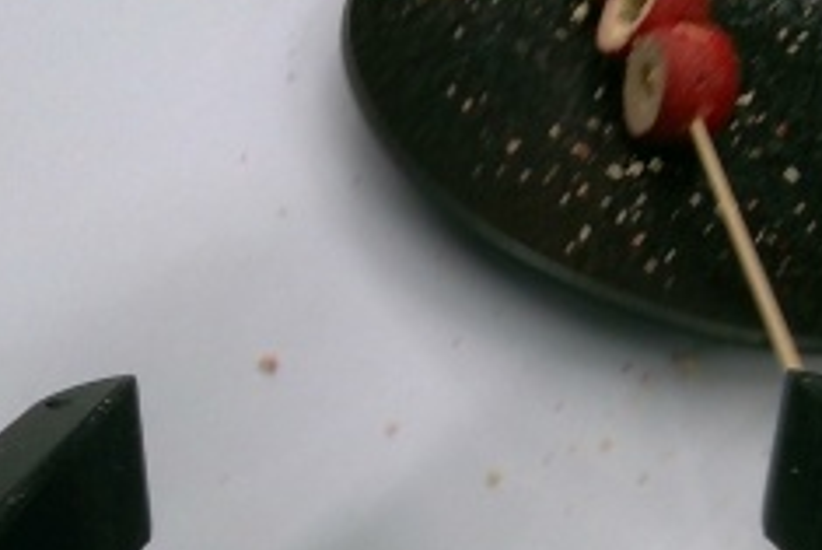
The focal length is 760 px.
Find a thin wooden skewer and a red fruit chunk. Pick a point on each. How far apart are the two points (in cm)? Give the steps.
Thin wooden skewer: at (767, 303), depth ≈ 16.3 cm
Red fruit chunk: at (683, 61), depth ≈ 18.8 cm
Offset across the image ≈ 6.3 cm
Depth offset = 18.8 − 16.3 = 2.5 cm
Straight-line distance = √(offset across the image² + depth offset²) = √(6.3² + 2.5²) = 6.8 cm
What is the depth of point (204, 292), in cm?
18.5
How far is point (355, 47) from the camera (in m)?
0.203
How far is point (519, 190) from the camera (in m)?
0.187
